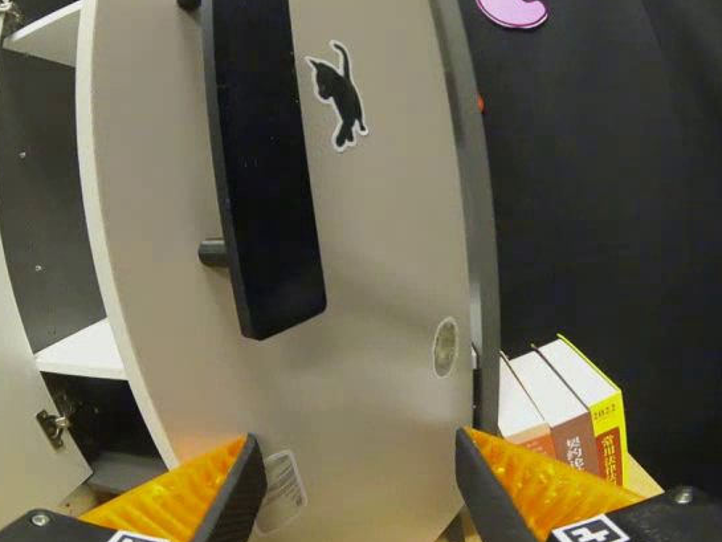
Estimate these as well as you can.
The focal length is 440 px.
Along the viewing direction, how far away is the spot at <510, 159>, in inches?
28.9 in

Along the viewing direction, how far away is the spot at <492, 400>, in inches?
13.8 in

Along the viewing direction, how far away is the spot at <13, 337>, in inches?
14.8 in

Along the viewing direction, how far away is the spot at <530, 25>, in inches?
27.2 in

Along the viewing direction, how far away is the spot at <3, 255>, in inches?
14.6 in

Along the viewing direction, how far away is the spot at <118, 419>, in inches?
22.7 in

